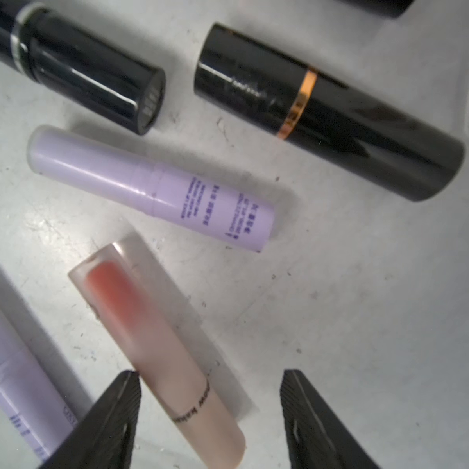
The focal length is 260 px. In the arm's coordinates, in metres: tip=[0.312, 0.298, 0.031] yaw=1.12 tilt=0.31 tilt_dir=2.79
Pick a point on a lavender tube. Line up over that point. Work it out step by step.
Lavender tube: pixel (172, 194)
Where the gripper would land: (212, 358)
Error right in the picture ~ -0.012 m
Error up in the picture ~ 0.064 m
Picture right, in the arm's axes = (cos(yaw), sin(yaw)) = (cos(1.12), sin(1.12)) = (0.436, 0.900)
Picture up, in the arm's axes = (-sin(yaw), cos(yaw)) = (-0.900, 0.436)
Move = error right * picture right + error up * picture up = -0.012 * (0.436, 0.900) + 0.064 * (-0.900, 0.436) = (-0.063, 0.017) m
New position = tip + move = (0.312, 0.298) + (-0.063, 0.017) = (0.249, 0.315) m
Distance to move = sqrt((-0.063)**2 + 0.017**2) = 0.065 m
Lined up before the move (within 0.02 m)? 0.065 >= 0.02, so no
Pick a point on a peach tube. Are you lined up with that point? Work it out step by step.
Peach tube: pixel (141, 331)
Where the gripper would land: (212, 358)
Error right in the picture ~ -0.025 m
Error up in the picture ~ 0.019 m
Picture right, in the arm's axes = (cos(yaw), sin(yaw)) = (cos(1.12), sin(1.12)) = (0.436, 0.900)
Picture up, in the arm's axes = (-sin(yaw), cos(yaw)) = (-0.900, 0.436)
Move = error right * picture right + error up * picture up = -0.025 * (0.436, 0.900) + 0.019 * (-0.900, 0.436) = (-0.028, -0.014) m
New position = tip + move = (0.312, 0.298) + (-0.028, -0.014) = (0.284, 0.284) m
Distance to move = sqrt((-0.028)**2 + (-0.014)**2) = 0.031 m
Lined up (within 0.02 m)? 0.031 >= 0.02, so no
